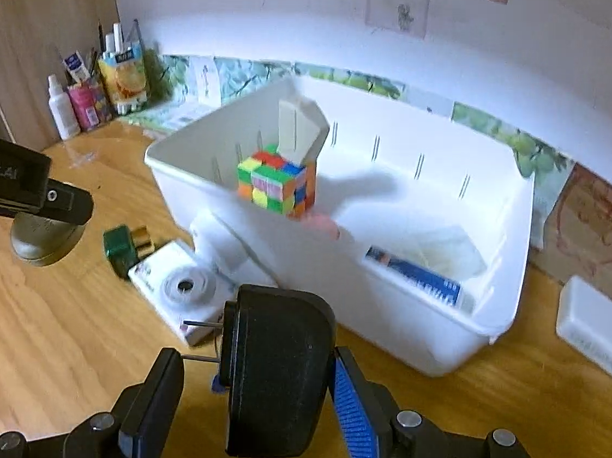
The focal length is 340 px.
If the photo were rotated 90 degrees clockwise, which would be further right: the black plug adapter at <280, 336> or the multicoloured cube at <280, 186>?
The multicoloured cube

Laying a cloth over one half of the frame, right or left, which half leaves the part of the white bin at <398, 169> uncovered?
Left

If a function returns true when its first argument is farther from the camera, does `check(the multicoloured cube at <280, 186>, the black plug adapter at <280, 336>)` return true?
Yes

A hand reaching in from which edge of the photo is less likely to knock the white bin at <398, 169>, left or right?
Left

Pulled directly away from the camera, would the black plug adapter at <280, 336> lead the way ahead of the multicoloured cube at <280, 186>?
No

